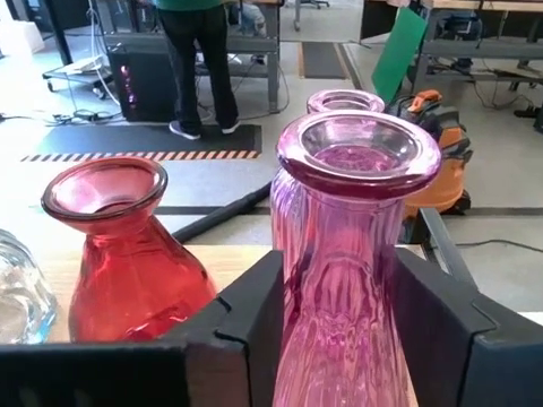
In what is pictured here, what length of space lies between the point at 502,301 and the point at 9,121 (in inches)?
127.70

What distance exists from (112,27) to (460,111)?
9.284 feet

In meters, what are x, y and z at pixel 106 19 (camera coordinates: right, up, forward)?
(-1.167, 1.314, 2.709)

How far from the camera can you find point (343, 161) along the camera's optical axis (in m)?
0.099

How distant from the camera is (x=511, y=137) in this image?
2663mm

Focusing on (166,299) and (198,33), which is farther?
(198,33)

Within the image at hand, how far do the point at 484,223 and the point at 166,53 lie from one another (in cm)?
226.4

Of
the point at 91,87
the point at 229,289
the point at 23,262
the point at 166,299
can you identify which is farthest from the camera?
the point at 91,87

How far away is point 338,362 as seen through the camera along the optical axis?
104mm

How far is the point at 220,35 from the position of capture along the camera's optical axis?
2.193m

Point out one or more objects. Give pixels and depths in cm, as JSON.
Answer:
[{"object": "red vase", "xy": [121, 254], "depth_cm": 14.6}, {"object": "tall pink vase", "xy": [351, 226], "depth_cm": 9.0}]

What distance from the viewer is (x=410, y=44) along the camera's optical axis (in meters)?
2.844

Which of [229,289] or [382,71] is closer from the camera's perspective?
[229,289]

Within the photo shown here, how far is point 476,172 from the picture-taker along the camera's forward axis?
226.1 centimetres

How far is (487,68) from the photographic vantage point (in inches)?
124.89

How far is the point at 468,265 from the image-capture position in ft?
5.353

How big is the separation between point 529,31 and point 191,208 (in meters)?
3.052

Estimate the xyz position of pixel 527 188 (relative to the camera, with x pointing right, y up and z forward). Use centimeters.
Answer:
(159.0, 9.5, 212.9)
